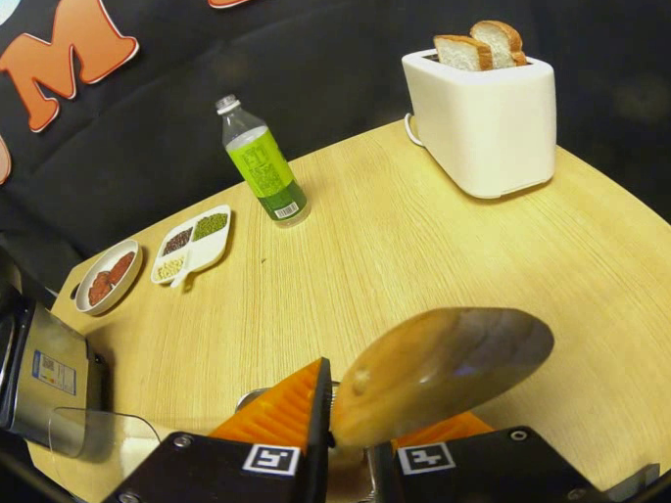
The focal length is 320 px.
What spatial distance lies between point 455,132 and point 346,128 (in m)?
0.349

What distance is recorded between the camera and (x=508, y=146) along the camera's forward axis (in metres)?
0.242

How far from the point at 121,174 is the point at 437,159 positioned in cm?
63.4

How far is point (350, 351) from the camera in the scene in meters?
0.251

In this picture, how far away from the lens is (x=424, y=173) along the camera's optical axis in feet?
1.278

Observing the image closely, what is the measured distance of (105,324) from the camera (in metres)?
0.424

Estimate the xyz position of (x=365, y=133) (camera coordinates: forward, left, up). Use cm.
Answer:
(54.6, -5.7, 25.1)

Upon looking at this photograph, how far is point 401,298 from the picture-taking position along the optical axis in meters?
0.272

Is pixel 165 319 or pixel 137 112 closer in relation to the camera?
pixel 165 319

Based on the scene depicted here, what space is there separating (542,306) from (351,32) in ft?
1.788

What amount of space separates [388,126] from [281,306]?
424 millimetres

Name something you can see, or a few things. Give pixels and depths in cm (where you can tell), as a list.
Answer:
- table (598,288): 19.0 cm
- wooden spoon (442,370)
- rice cooker (33,370)

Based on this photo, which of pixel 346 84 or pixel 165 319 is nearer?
pixel 165 319

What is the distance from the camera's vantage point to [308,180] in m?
0.491

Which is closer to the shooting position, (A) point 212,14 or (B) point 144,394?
(B) point 144,394

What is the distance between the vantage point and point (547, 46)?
0.388m

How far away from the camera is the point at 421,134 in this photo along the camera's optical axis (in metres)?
0.395

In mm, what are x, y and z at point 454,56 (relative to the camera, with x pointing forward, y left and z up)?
(235, -118, 218)
